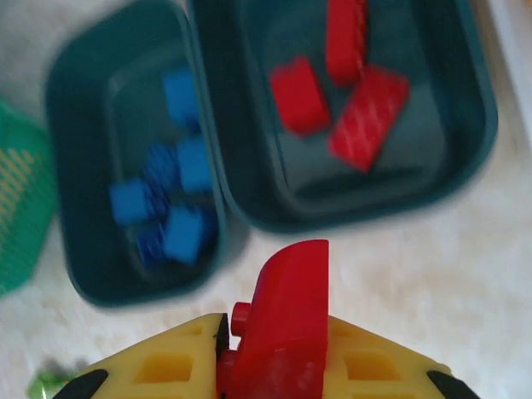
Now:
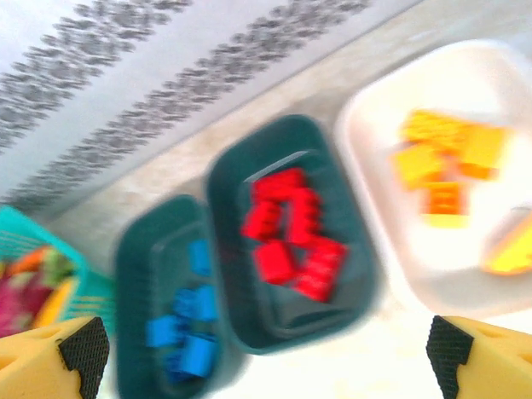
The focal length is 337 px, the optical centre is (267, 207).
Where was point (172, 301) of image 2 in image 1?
[141, 163]
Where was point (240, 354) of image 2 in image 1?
[244, 233]
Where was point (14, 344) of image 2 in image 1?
on the gripper
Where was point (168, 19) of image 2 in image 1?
out of view
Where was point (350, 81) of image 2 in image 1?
out of view
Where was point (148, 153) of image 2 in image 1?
out of view
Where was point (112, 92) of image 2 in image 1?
out of view
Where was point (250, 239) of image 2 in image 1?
[256, 74]
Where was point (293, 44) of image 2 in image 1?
out of view
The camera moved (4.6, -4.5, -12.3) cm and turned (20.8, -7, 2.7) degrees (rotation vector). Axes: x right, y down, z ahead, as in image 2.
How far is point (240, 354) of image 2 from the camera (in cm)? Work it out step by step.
Same point in image 1: (244, 233)
Lens distortion: small
Corrected for the turn = (244, 233) rotated by (-20.8, 7, -2.7) degrees = (290, 366)
Parallax in x = 290 - 240 = 50 px
Pixels from centre = 290 - 267 = 23 px
Depth = (focal length * move right - pixels from centre * move ahead) / parallax = (337 * 4.6 - 23 * (-12.3)) / 50 = (1550.2 - (-282.9)) / 50 = 1833.1 / 50 = 36.7 cm
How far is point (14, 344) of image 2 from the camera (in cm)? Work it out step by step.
Same point in image 1: it moves with the camera, so can't triangulate
Depth by eye ≈ 7.3 cm
